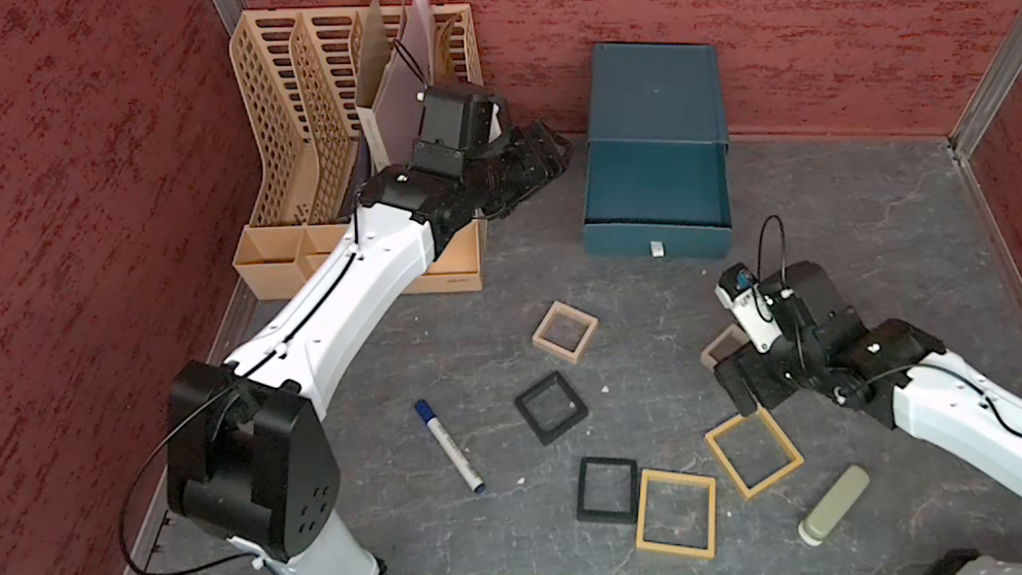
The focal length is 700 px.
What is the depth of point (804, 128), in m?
1.263
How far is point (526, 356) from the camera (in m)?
0.967
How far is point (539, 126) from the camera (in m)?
0.761
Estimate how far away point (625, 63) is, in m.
1.113
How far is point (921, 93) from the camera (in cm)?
120.1
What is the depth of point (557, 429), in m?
0.893
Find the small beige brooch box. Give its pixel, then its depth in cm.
(567, 334), 99.0 cm
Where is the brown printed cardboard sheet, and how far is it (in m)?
(371, 41), 0.965 m
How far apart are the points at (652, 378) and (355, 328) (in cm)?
52.6
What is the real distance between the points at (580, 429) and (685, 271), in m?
0.289
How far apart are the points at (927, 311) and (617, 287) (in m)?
0.455
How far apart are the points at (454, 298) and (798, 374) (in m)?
0.533
